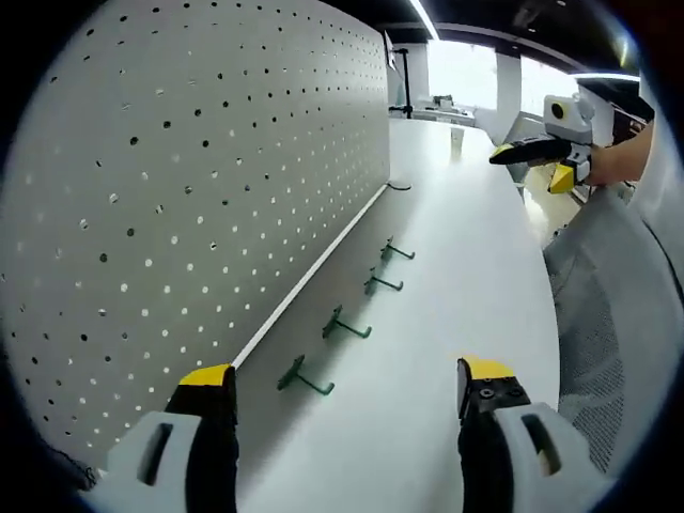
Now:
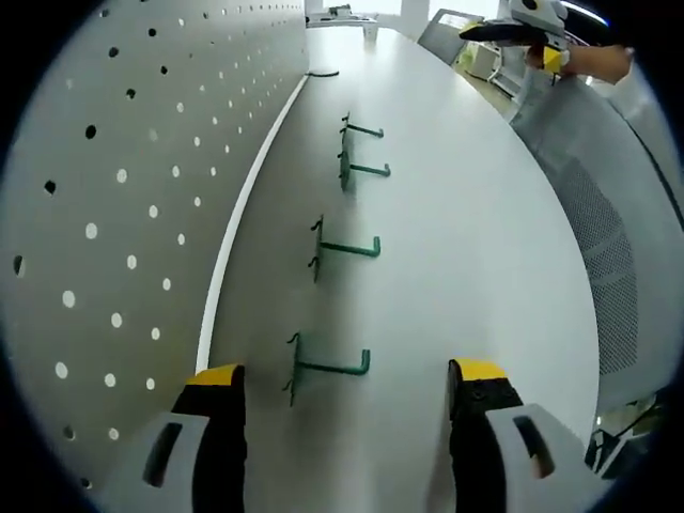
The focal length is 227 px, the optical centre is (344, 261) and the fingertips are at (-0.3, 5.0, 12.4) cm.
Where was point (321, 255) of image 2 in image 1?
[332, 327]
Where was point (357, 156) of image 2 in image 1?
[382, 272]
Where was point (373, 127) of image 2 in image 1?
[408, 250]
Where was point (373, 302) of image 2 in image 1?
[350, 362]
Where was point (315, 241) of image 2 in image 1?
[333, 317]
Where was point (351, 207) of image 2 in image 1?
[365, 305]
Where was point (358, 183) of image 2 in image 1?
[377, 290]
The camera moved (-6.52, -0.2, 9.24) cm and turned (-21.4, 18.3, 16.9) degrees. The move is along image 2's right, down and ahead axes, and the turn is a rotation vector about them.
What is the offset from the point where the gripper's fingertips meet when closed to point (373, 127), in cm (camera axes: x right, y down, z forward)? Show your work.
In image 1: (408, 250)
Lens distortion: large, but it mostly cancels out here
Without the rotation = (408, 250) rotated by (21.4, -18.3, -16.9) degrees = (317, 153)
Disparity in x = 317 - 373 = -56 px
Pixels from centre = 317 - 344 = -27 px
Depth = (focal length · move right - pixels from centre · move ahead) / disparity = (227 · (-6.52) - (-27) · 9.24) / (-56) = (-1480.04 - (-249.48)) / (-56) = -1230.56 / (-56) = 22.0 cm
Right of the camera ≈ 3.2 cm
Down from the camera ≈ -14.9 cm
From the fingertips = (right, down, depth) - fingertips = (3.2, -14.9, 22.0) - (-0.3, 5.0, 12.4) = (3.5, -19.9, 9.6) cm
Between the fingers? no
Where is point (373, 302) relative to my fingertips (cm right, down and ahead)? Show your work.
In image 1: (350, 362)
Lens distortion: small
Without the rotation = (350, 362) rotated by (21.4, -18.3, -16.9) degrees = (294, 278)
Disparity in x = 294 - 373 = -79 px
Pixels from centre = 294 - 344 = -50 px
Depth = (focal length · move right - pixels from centre · move ahead) / disparity = (227 · (-6.52) - (-50) · 9.24) / (-79) = (-1480.04 - (-462)) / (-79) = -1018.04 / (-79) = 12.9 cm
Right of the camera = (x - centre x) · depth / focal length = (373 - 344) · 12.9 / 227 = 1.6 cm
Down from the camera = (y - centre y) · depth / focal length = (302 - 261) · 12.9 / 227 = 2.3 cm
From the fingertips = (right, down, depth) - fingertips = (1.6, 2.3, 12.9) - (-0.3, 5.0, 12.4) = (1.9, -2.7, 0.5) cm
Between the fingers? no
